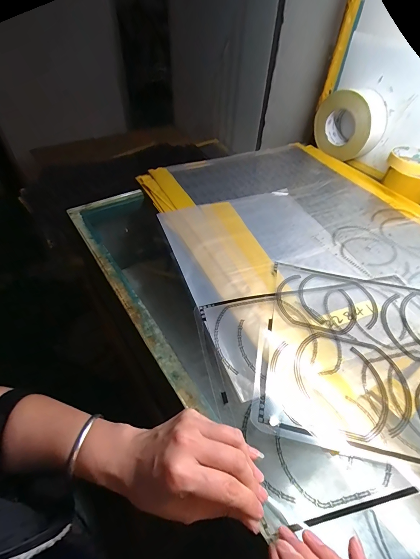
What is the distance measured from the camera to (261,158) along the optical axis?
0.665 metres

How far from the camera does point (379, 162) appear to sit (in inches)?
26.90

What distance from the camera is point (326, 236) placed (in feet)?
1.598

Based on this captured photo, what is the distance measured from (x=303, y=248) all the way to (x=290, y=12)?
0.700 m

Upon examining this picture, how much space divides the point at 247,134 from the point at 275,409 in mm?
1125

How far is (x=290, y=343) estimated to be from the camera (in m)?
0.333

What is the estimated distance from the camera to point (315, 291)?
396mm

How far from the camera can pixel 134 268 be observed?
681 mm

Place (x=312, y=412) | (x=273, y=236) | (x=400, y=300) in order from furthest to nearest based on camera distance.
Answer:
(x=273, y=236) → (x=400, y=300) → (x=312, y=412)

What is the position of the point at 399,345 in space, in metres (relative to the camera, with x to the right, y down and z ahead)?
(0.222, 0.078, 0.345)

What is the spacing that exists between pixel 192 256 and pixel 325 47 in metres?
0.728

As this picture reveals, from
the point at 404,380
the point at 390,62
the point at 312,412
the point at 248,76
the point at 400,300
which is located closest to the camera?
the point at 312,412

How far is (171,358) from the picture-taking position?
339 millimetres

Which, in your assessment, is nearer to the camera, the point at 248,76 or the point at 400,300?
the point at 400,300

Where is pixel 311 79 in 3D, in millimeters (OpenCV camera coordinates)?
(288, -567, 834)

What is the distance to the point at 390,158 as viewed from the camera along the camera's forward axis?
1.925 ft

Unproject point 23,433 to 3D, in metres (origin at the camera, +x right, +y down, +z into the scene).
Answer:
(-0.174, 0.144, 0.275)

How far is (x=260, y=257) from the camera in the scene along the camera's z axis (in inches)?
17.50

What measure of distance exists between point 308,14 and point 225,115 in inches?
18.30

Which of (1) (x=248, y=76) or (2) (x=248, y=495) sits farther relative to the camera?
(1) (x=248, y=76)

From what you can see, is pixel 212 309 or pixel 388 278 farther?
pixel 388 278

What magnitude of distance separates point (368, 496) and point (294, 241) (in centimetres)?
33.1

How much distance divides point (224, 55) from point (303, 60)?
290 millimetres
